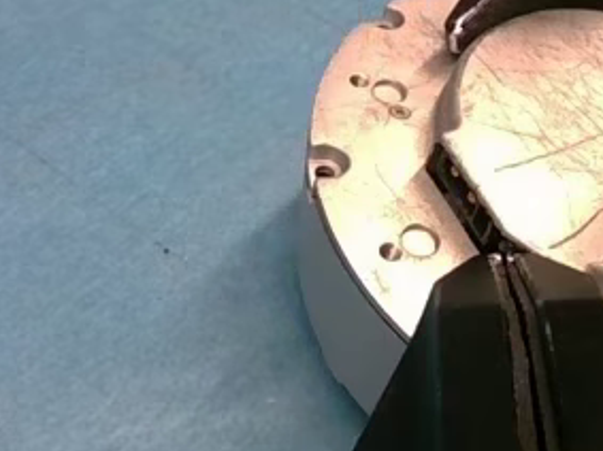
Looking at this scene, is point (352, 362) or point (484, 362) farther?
point (352, 362)

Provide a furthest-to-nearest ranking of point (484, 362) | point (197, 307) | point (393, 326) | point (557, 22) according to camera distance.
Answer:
point (197, 307)
point (557, 22)
point (393, 326)
point (484, 362)

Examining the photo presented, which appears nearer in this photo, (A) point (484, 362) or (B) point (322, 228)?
(A) point (484, 362)

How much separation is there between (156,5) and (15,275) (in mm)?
75

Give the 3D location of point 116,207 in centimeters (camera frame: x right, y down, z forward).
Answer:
(-3.4, -0.4, 16.3)

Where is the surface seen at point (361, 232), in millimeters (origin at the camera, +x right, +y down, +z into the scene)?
(8, 1, 113)

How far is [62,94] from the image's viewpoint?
7.07 inches

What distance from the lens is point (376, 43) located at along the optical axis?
134 millimetres

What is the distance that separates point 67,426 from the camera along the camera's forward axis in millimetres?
138

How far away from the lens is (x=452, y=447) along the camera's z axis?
0.210 ft

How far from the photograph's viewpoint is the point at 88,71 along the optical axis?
184 millimetres

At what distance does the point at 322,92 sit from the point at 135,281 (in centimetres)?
5.1

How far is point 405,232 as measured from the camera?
0.115 metres

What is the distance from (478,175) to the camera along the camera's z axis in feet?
0.366

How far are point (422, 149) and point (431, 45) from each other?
0.89 inches

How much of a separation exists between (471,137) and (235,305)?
0.057 m

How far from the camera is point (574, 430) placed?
0.064 meters

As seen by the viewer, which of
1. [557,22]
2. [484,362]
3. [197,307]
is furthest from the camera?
[197,307]

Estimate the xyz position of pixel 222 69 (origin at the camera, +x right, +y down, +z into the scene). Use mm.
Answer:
(-17, -34, 187)

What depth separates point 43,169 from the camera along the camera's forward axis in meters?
0.168

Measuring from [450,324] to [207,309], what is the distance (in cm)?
7.9

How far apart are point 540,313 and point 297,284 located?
0.265 feet
